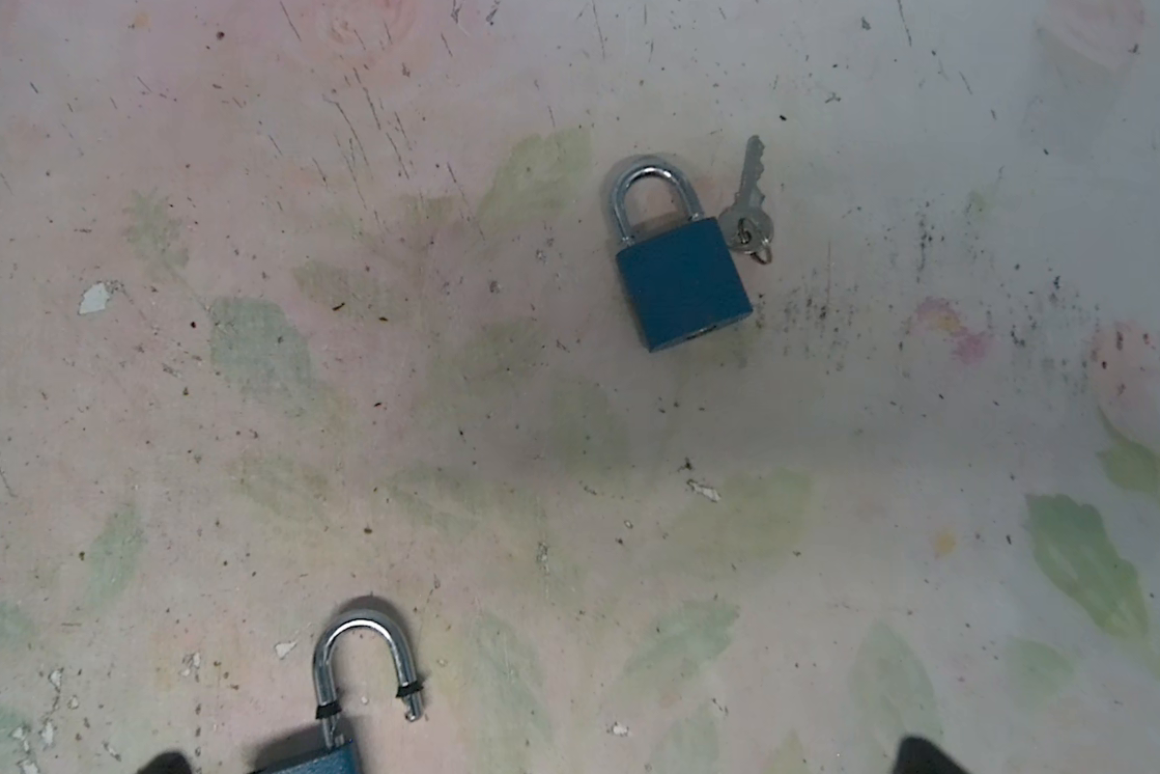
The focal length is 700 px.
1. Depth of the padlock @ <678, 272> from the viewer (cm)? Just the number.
24.1
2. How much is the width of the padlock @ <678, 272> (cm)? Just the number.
3.7
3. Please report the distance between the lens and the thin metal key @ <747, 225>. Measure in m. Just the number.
0.256
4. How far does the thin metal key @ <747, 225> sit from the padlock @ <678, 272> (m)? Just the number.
0.037
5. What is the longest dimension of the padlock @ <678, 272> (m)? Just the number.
0.066
